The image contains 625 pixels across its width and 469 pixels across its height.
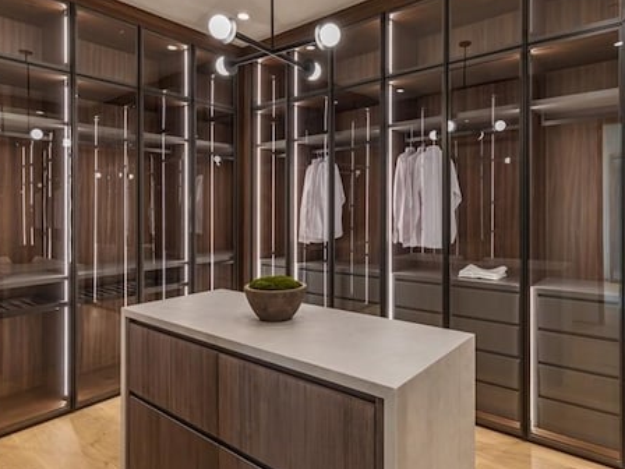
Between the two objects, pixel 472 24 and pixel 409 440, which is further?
pixel 472 24

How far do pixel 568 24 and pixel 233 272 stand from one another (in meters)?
3.49

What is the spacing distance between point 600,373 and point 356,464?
1.96 metres

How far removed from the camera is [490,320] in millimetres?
3074

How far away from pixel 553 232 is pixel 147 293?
315cm

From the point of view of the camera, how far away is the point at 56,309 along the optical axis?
3333 mm

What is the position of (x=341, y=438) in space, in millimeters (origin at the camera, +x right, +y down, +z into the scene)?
(91, 646, 1478)

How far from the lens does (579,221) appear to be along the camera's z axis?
280 centimetres

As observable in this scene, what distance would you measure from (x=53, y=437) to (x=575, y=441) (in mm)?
3231

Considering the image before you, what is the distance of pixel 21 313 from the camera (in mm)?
3158

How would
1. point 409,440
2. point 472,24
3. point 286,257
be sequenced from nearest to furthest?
1. point 409,440
2. point 472,24
3. point 286,257

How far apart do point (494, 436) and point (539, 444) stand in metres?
0.26

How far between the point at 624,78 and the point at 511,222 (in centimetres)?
105

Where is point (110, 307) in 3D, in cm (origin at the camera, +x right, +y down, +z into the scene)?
(-161, 58, 370)

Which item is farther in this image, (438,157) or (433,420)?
(438,157)

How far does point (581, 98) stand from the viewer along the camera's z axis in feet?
9.03

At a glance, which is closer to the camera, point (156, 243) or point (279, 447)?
point (279, 447)

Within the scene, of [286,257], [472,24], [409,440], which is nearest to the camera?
[409,440]

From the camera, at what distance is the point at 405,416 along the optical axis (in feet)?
4.56

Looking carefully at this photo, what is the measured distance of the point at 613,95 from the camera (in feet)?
8.57

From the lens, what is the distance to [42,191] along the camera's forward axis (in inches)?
127

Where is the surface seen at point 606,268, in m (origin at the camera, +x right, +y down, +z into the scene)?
(1.72, 0.20, 2.68)

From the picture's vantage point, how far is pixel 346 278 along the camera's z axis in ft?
12.8
